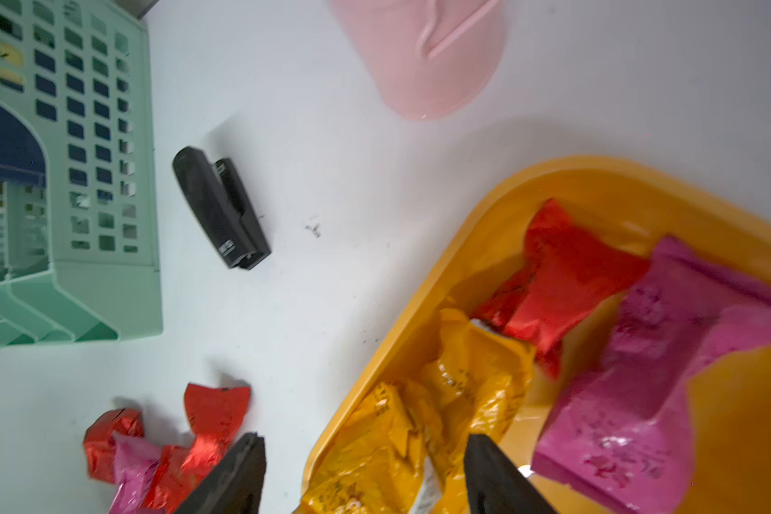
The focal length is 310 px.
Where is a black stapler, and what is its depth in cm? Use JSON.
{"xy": [210, 182], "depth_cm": 24.9}
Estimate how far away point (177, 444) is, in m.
0.313
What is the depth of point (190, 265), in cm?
30.8
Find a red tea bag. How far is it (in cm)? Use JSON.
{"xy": [575, 271], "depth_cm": 14.3}
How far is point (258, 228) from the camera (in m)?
0.270
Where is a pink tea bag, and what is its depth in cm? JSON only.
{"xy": [615, 445], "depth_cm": 13.2}
